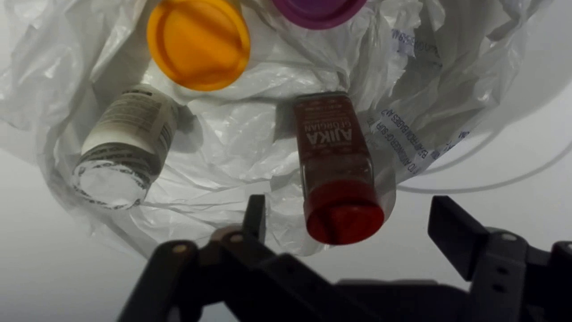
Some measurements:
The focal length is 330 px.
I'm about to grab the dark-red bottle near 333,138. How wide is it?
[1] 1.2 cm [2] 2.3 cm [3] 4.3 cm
[3] 4.3 cm

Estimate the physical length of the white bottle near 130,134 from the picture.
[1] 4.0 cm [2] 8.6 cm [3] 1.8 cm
[2] 8.6 cm

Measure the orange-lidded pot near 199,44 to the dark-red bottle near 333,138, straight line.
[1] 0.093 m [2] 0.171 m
[1] 0.093 m

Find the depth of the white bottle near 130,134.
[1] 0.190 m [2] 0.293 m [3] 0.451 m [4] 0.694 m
[1] 0.190 m

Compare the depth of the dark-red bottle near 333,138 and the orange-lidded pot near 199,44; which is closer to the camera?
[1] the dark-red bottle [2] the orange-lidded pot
[2] the orange-lidded pot

